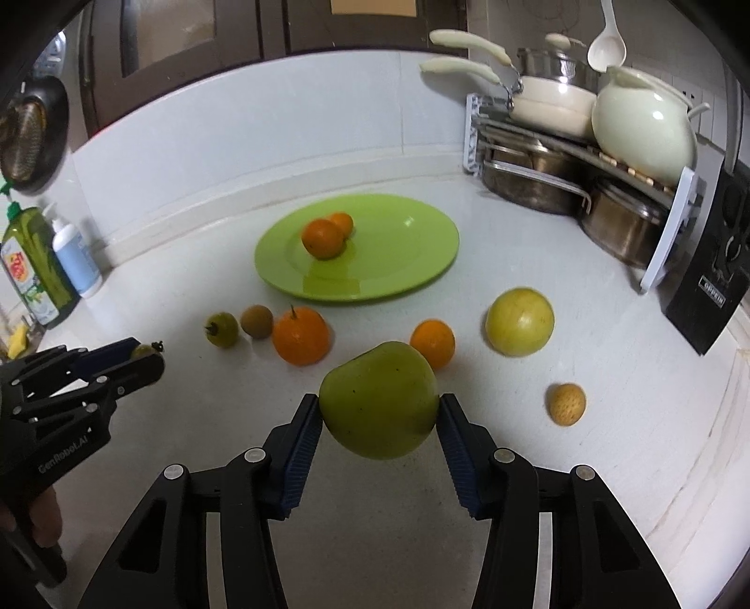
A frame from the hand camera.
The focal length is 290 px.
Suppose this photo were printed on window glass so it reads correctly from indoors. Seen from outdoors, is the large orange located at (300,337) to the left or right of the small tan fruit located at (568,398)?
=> right
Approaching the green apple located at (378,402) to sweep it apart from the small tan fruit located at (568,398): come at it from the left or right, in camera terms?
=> right
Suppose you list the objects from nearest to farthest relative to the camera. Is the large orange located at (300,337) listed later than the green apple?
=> yes
